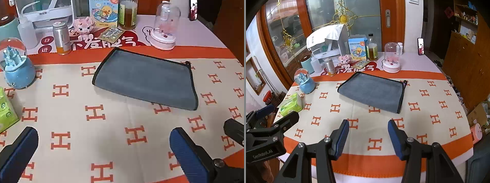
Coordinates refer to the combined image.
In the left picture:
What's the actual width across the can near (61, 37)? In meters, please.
approx. 0.052 m
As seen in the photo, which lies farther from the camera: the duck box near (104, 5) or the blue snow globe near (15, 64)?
the duck box
